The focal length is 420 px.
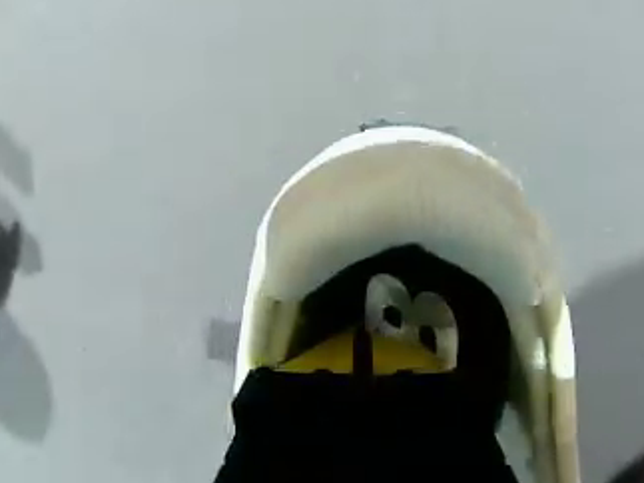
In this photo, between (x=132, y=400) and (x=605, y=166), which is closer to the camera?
(x=605, y=166)

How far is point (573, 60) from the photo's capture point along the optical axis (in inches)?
6.41

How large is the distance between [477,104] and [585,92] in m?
0.056

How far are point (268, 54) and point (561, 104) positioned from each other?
0.462 feet

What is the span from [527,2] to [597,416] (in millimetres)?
204

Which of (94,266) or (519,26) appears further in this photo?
(94,266)

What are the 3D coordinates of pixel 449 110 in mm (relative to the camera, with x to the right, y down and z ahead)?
(55, -56, 171)

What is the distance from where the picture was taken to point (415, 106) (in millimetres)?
173

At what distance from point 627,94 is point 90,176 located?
275 millimetres

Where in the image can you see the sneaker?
(409, 188)

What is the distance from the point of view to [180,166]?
0.615 ft

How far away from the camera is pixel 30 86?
212 mm

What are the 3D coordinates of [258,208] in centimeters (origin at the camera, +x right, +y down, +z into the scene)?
(-2.7, -1.4, 18.0)

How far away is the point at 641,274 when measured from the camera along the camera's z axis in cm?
15.0

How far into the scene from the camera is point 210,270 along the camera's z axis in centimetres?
18.1

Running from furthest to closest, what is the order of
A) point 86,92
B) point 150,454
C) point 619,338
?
point 86,92
point 150,454
point 619,338

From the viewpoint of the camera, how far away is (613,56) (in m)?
0.159

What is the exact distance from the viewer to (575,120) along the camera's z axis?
0.161m
